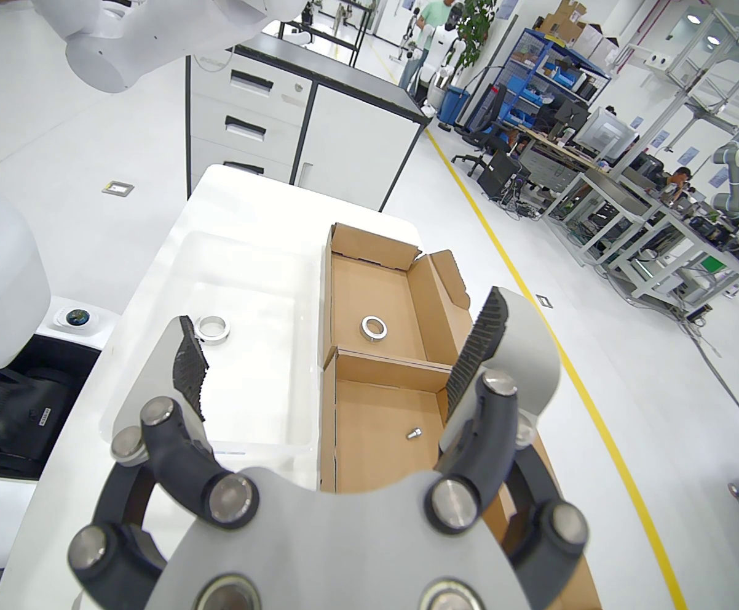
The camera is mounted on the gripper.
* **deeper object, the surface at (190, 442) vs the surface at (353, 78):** The surface at (353, 78).
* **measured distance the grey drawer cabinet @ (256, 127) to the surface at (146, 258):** 87.7 cm.
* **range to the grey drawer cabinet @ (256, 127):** 93.9 cm.
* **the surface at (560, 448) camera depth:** 155.4 cm.
